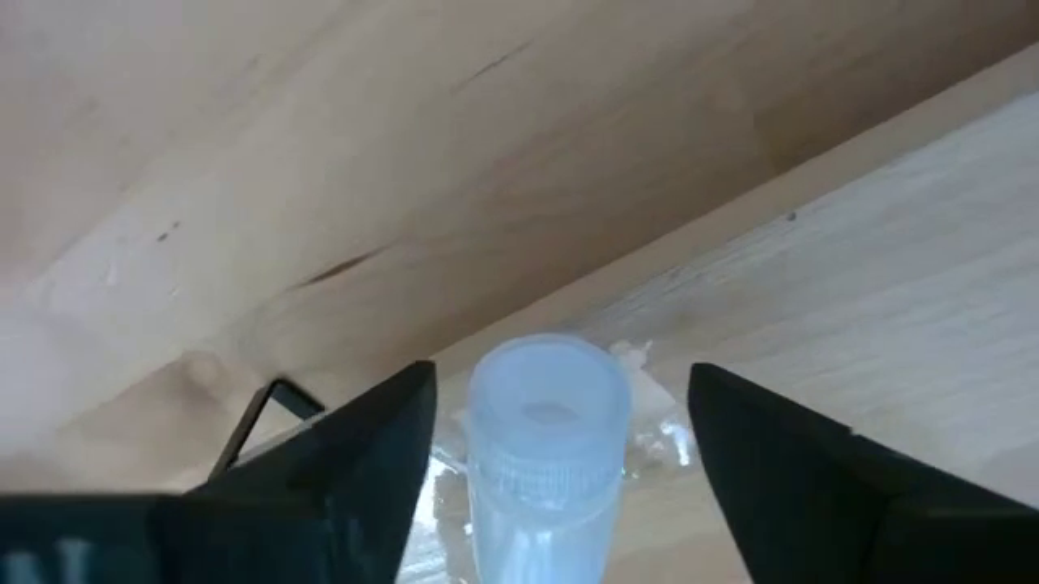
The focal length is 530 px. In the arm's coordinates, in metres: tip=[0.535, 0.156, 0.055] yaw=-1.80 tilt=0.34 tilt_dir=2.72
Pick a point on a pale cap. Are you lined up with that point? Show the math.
Pale cap: at (546, 446)
Spot straight below the gripper: (568, 381)
Error right in the image ≈ -0.004 m
Error up in the image ≈ -0.001 m
Image right, in the arm's axes = (cos(yaw), sin(yaw)) = (cos(-1.80), sin(-1.80)) = (-0.227, -0.974)
Image up, in the arm's axes = (-sin(yaw), cos(yaw)) = (0.974, -0.227)
Move = error right × image right + error up × image up = -0.004 × (-0.227, -0.974) + (-0.001) × (0.974, -0.227) = (0.000, 0.004) m
Target = tip + move = (0.535, 0.156) + (0.000, 0.004) = (0.535, 0.160) m
Length of the move = √(0.000² + 0.004²) = 0.004 m
Lined up (within 0.02 m)? 0.004 < 0.02, so yes
